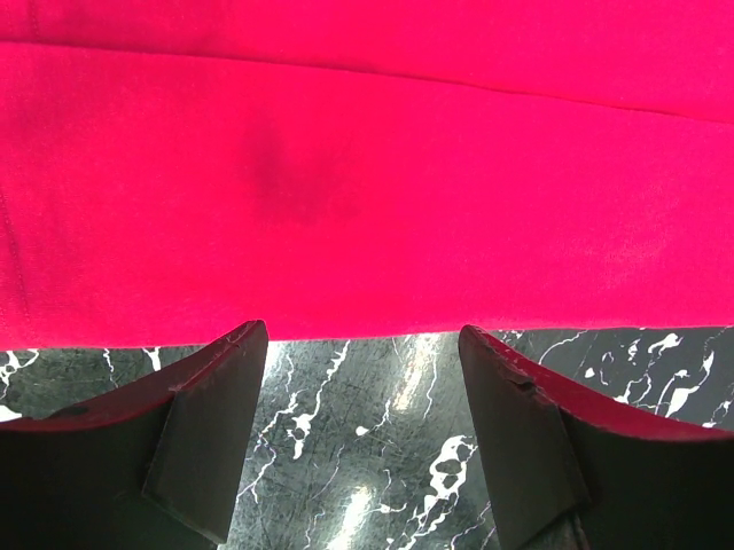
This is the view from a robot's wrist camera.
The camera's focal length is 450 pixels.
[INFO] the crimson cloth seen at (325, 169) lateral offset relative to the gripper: left 1.6 centimetres
